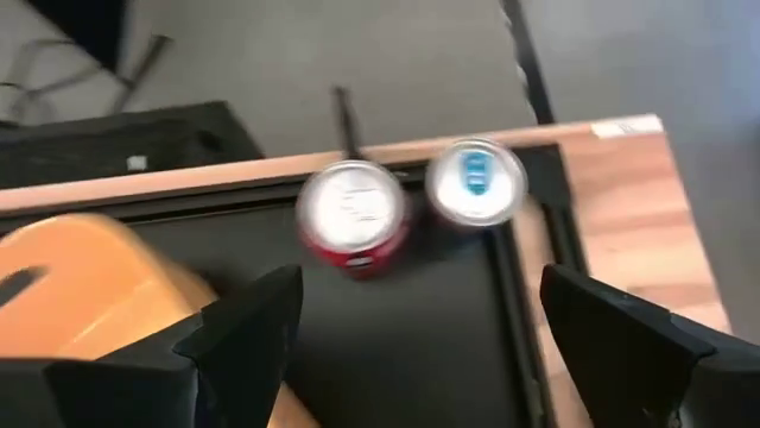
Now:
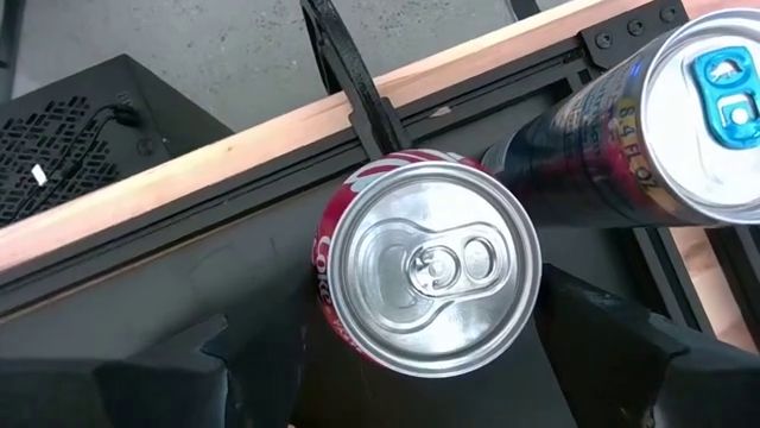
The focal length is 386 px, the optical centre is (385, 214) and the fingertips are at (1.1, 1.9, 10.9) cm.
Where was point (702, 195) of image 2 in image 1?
[464, 213]
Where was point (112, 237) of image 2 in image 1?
[177, 194]
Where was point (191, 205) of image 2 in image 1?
[234, 188]
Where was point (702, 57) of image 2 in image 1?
[465, 156]
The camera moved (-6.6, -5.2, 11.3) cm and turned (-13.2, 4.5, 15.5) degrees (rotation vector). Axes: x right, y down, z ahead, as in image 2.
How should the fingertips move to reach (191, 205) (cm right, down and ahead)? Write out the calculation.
Same point in image 1: (234, 188)
Lens distortion: small
Without the rotation = (234, 188) rotated by (13.2, -4.5, -15.5) degrees = (179, 144)
Parallax in y = 144 − 205 = -61 px
Pixels from centre = 144 − 214 = -70 px
Depth = (focal length × move down − pixels from centre × move ahead) / parallax = (386 × (-5.2) − (-70) × 11.3) / (-61) = (-2007.2 − (-791)) / (-61) = -1216.2 / (-61) = 19.9 cm
Right of the camera = (x − centre x) × depth / focal length = (191 − 385) × 19.9 / 386 = -10.0 cm
Down from the camera = (y − centre y) × depth / focal length = (205 − 214) × 19.9 / 386 = -0.5 cm
Offset = (right, down, depth) − fingertips = (-10.0, -0.5, 19.9) − (1.1, 1.9, 10.9) = (-11.1, -2.4, 9.0) cm
Between the fingers? no
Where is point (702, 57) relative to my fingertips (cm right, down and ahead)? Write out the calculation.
Same point in image 1: (465, 156)
Lens distortion: small
Without the rotation = (465, 156) rotated by (13.2, -4.5, -15.5) degrees = (407, 46)
Parallax in x = 407 − 702 = -295 px
Pixels from centre = 407 − 385 = 22 px
Depth = (focal length × move right − pixels from centre × move ahead) / parallax = (386 × (-6.6) − 22 × 11.3) / (-295) = (-2547.6 − 248.6) / (-295) = -2796.2 / (-295) = 9.5 cm
Right of the camera = (x − centre x) × depth / focal length = (702 − 385) × 9.5 / 386 = 7.8 cm
Down from the camera = (y − centre y) × depth / focal length = (57 − 214) × 9.5 / 386 = -3.9 cm
Offset = (right, down, depth) − fingertips = (7.8, -3.9, 9.5) − (1.1, 1.9, 10.9) = (6.7, -5.8, -1.4) cm
Between the fingers? no
